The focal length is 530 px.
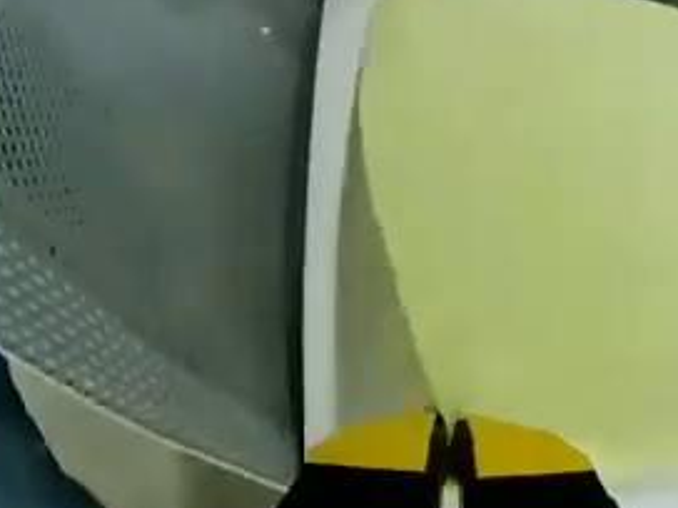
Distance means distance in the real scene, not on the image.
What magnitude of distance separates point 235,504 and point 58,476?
0.606 meters

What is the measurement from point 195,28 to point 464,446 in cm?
18.7

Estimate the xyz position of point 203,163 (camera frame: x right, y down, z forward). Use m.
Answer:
(-0.050, -0.032, 0.187)

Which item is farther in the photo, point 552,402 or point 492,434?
point 552,402

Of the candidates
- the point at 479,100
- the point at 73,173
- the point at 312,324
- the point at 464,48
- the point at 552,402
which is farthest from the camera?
the point at 464,48

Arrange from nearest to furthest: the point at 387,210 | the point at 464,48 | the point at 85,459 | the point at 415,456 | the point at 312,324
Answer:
the point at 415,456 → the point at 312,324 → the point at 387,210 → the point at 464,48 → the point at 85,459

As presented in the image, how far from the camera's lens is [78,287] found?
113 millimetres

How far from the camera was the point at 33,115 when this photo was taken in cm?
11.4

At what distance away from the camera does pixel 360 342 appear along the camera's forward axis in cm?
19.0

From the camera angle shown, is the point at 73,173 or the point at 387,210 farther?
the point at 387,210

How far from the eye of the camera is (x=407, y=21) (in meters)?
0.319

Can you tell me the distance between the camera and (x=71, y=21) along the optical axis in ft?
0.436

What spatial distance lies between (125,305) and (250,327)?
0.061 meters

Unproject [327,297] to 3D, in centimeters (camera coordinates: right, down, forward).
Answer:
(-0.4, 1.7, 20.1)

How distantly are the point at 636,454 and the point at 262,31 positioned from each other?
0.261 metres

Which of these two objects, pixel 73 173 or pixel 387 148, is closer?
pixel 73 173

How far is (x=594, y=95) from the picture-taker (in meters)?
0.275

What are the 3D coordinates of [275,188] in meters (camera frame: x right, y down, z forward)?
(-0.028, -0.028, 0.232)

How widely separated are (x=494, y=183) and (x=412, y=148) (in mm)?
43

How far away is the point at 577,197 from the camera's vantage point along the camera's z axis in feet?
0.750

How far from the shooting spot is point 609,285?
20.0 cm

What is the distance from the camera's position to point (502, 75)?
28.4 centimetres

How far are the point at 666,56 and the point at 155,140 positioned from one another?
1.116 feet
